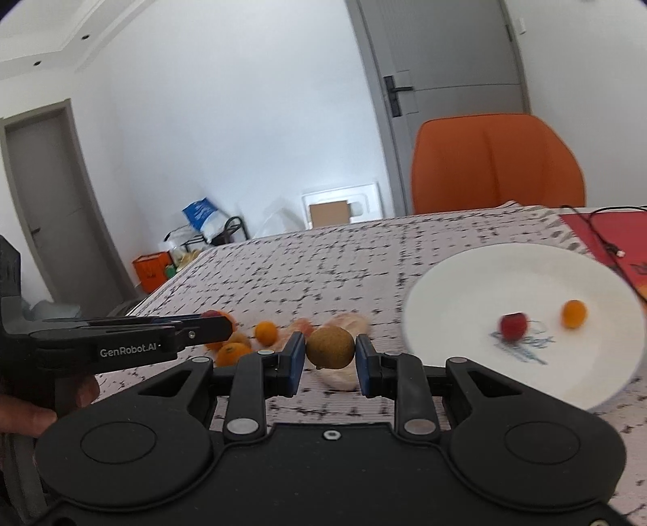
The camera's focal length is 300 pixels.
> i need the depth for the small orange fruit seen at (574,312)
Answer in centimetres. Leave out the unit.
18.4
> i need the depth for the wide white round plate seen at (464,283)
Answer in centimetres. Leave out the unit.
26.4
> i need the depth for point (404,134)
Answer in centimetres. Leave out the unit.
149.7
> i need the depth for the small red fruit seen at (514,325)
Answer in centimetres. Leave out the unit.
19.6
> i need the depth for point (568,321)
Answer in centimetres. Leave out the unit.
18.7
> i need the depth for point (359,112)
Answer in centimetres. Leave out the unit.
149.9
